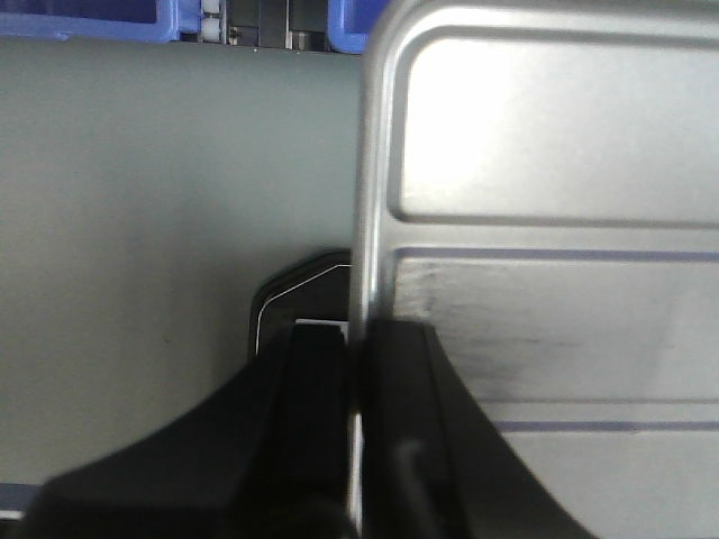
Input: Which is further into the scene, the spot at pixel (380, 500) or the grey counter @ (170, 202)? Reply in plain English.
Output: I think the grey counter @ (170, 202).
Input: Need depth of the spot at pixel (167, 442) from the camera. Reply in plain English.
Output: The camera is 6.9 cm from the spot at pixel (167, 442).
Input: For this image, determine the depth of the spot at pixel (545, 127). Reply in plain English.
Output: Roughly 11.3 cm.
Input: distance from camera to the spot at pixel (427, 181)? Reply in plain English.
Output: 11.3 cm from the camera.
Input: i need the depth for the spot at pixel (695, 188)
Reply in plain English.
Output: It's 12.0 cm away.
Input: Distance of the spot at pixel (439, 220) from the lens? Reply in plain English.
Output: Estimated at 11.6 cm.
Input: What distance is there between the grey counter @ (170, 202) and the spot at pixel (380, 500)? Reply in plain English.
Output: Somewhere around 91.1 cm.
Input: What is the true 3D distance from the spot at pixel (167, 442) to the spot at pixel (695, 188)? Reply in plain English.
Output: Somewhere around 11.5 cm.
